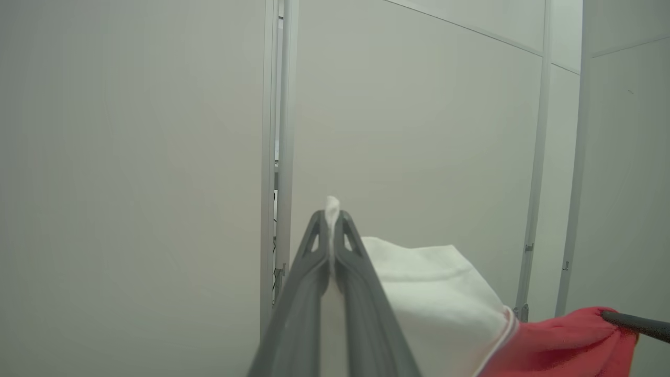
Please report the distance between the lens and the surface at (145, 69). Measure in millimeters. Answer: About 520 millimeters
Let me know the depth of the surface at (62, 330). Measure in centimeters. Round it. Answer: About 48 centimeters
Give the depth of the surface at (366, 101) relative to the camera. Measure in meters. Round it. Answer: About 0.72 meters
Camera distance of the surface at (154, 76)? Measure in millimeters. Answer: About 527 millimeters
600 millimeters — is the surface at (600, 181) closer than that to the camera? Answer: No
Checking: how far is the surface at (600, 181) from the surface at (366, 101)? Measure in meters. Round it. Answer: About 0.89 meters
